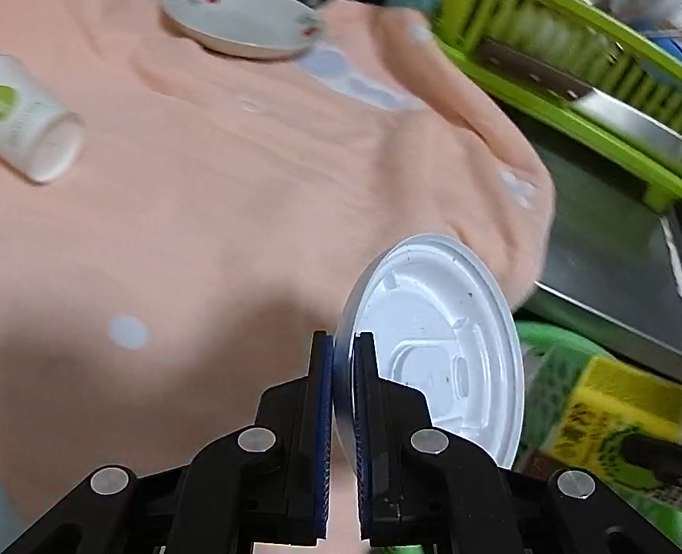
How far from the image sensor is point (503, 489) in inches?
2.59

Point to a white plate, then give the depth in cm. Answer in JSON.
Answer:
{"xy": [242, 22], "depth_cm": 47.4}

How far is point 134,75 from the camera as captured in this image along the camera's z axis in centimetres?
35.8

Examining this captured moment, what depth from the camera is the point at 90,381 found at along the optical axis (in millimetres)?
208

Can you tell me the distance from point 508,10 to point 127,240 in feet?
1.319

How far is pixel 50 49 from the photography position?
0.322 meters

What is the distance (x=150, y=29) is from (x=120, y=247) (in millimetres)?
261

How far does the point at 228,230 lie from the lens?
0.286 metres

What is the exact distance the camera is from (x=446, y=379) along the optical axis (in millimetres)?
154

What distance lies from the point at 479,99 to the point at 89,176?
352 millimetres

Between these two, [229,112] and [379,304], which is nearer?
[379,304]

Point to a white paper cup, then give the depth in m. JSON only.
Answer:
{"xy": [22, 115], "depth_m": 0.231}

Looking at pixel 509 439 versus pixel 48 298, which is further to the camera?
pixel 48 298

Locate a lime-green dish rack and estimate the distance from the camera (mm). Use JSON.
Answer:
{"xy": [586, 70], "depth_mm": 411}

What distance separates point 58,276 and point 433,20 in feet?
1.465

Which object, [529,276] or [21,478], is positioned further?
[529,276]

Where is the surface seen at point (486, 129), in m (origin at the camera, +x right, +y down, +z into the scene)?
(0.142, -0.141, 0.430)

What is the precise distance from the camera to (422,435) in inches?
3.21

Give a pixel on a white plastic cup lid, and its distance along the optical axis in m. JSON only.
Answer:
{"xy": [442, 346], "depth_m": 0.157}

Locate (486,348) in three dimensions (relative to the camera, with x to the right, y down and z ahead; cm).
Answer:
(5.2, 2.6, 16.4)

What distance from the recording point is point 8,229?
0.241 metres
